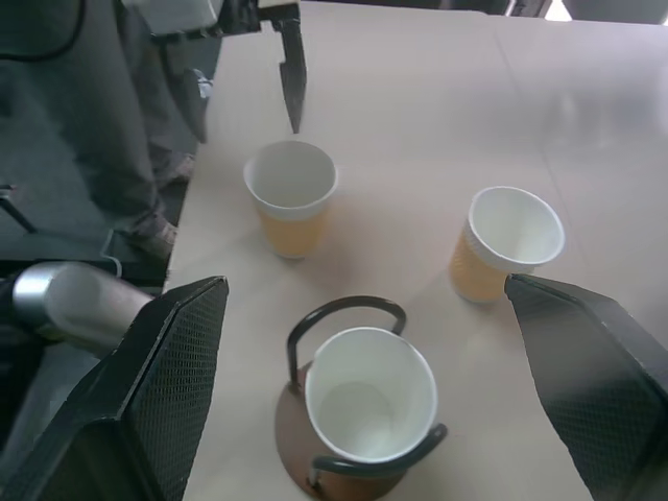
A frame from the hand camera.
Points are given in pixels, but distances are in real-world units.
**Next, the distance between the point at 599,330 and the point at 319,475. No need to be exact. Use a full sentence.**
The segment joining the point at 599,330 and the point at 319,475 has a length of 25 cm.

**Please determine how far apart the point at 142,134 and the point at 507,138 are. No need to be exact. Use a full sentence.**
Taking depth into account, the point at 142,134 and the point at 507,138 are 82 cm apart.

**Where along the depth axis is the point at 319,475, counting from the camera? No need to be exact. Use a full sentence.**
The camera sees the point at 319,475 at a depth of 27 cm.

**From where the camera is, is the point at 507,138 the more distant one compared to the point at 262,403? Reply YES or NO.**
YES

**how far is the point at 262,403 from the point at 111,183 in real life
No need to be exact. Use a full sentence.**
A straight line from the point at 111,183 to the point at 262,403 would be 88 cm long.

